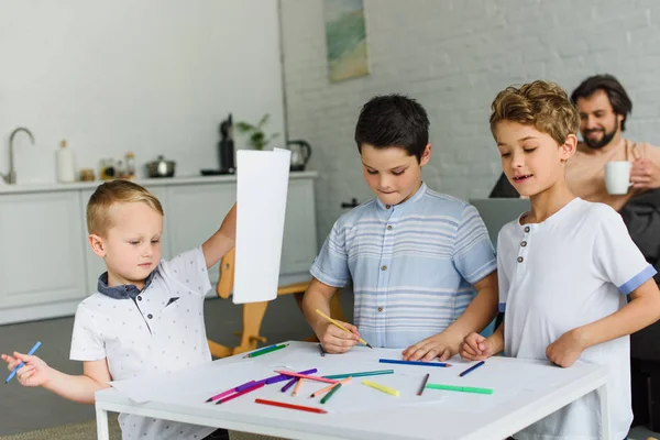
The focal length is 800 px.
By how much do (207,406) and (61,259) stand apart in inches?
179

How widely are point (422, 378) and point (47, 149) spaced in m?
5.17

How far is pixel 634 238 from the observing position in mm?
2633

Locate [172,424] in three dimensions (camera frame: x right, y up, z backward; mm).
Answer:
(-310, -400, -1570)

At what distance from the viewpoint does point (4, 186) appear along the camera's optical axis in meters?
5.19

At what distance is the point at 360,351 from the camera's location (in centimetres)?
158

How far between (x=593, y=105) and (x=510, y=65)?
119cm

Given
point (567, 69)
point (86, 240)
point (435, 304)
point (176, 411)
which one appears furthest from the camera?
point (86, 240)

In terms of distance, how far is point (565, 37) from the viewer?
469cm

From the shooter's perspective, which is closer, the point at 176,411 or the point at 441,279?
the point at 176,411

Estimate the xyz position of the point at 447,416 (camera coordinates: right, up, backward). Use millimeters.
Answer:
(156, -262, -1066)

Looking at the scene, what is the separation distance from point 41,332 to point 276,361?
12.8 ft

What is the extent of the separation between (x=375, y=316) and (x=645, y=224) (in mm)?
1304

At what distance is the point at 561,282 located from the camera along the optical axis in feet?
4.99

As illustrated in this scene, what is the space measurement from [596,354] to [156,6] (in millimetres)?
5626

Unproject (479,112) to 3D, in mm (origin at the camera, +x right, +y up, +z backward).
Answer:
(980, 705, -5266)

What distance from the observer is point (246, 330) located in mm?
3811

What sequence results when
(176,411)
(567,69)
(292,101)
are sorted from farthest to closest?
(292,101) → (567,69) → (176,411)

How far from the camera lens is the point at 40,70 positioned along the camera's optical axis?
19.2ft

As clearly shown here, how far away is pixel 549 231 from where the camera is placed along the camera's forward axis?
5.08ft

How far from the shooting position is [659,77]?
165 inches

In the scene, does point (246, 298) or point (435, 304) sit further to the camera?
point (435, 304)
